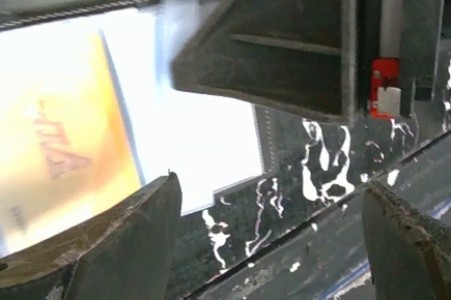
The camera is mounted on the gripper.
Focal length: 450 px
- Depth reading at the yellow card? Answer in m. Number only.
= 0.173
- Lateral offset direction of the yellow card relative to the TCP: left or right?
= left
